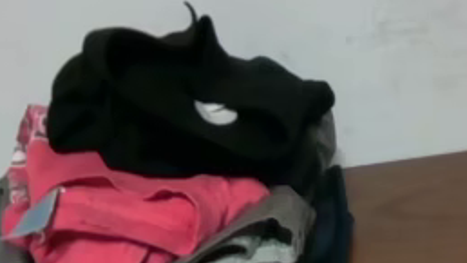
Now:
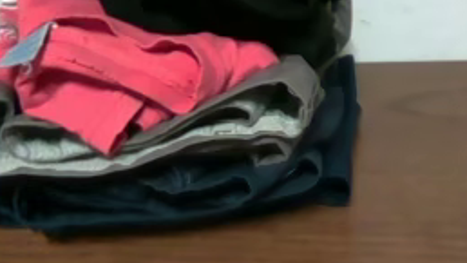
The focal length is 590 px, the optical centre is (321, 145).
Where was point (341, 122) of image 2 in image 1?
[334, 236]
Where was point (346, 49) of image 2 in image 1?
[333, 160]
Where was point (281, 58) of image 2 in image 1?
[271, 190]
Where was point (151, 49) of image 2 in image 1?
[151, 199]
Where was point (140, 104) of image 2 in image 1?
[145, 251]
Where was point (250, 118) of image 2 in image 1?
[247, 252]
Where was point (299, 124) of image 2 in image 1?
[293, 252]
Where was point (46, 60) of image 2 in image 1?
[56, 225]
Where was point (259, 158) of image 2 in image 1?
out of view
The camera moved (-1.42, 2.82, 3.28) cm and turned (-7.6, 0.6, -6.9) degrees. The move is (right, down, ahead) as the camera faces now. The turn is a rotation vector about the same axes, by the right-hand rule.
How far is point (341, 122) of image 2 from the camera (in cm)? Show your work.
In image 1: (334, 236)
Lens distortion: small
Corrected for the turn = (334, 236) rotated by (7.6, -0.6, 6.9) degrees = (321, 158)
Disparity in y = 158 - 122 = 36 px
Pixels from centre = 158 - 145 = 13 px
Depth = (focal length * move down - pixels from centre * move ahead) / disparity = (590 * 2.82 - 13 * 3.28) / 36 = (1663.8 - 42.64) / 36 = 1621.16 / 36 = 45.0 cm
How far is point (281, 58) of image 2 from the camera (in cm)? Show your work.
In image 1: (271, 190)
Lens distortion: small
Corrected for the turn = (271, 190) rotated by (7.6, -0.6, 6.9) degrees = (264, 105)
Disparity in y = 105 - 58 = 47 px
Pixels from centre = 105 - 145 = -40 px
Depth = (focal length * move down - pixels from centre * move ahead) / disparity = (590 * 2.82 - (-40) * 3.28) / 47 = (1663.8 - (-131.2)) / 47 = 1795 / 47 = 38.2 cm
